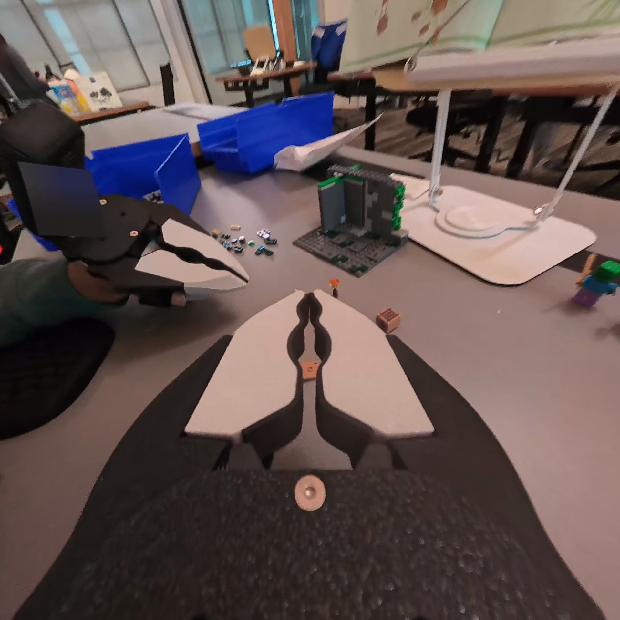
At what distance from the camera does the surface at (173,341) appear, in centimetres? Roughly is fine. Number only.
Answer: 27
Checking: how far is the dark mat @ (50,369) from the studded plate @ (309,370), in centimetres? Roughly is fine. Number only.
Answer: 24
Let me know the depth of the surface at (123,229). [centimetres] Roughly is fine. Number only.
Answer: 22
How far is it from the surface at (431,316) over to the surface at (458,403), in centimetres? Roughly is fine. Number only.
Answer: 20
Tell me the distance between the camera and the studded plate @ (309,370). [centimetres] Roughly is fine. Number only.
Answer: 22
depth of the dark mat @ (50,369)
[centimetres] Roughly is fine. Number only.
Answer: 24
